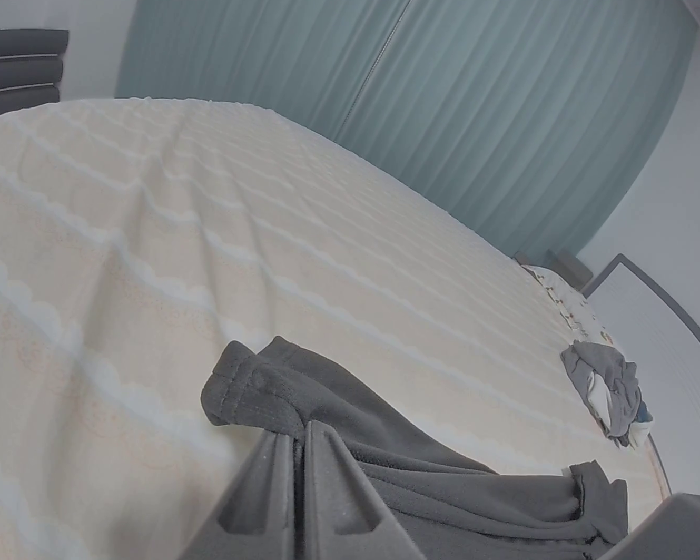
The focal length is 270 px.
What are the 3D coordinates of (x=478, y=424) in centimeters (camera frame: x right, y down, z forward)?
(12.9, 13.7, 24.0)

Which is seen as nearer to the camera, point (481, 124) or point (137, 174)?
point (137, 174)

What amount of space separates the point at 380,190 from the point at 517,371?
58.2 centimetres

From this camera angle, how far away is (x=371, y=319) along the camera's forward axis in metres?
0.270

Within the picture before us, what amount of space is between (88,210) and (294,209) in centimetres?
25.1

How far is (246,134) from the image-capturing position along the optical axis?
56.7 cm

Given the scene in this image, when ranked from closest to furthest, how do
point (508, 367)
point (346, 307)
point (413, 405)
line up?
point (413, 405)
point (346, 307)
point (508, 367)

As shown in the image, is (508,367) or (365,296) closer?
(365,296)

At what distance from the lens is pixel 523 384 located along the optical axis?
0.363 m

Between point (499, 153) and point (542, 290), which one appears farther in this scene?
point (499, 153)

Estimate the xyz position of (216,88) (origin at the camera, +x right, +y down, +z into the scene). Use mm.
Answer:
(-746, -1163, 1304)

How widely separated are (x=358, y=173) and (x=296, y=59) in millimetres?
984

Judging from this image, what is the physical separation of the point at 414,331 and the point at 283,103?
1.549 meters

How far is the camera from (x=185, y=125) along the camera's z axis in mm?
416

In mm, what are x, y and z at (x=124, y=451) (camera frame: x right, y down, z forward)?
(-98, 79, 83)

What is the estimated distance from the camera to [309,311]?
229 millimetres

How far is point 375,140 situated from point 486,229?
84.6 cm

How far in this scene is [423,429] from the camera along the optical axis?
0.199 meters

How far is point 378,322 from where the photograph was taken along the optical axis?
0.274 meters

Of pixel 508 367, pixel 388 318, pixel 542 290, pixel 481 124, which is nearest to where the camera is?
pixel 388 318

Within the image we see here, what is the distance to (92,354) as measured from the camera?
3.92 inches

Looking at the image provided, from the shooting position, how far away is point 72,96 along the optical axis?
960 millimetres

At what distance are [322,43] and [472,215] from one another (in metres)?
1.277
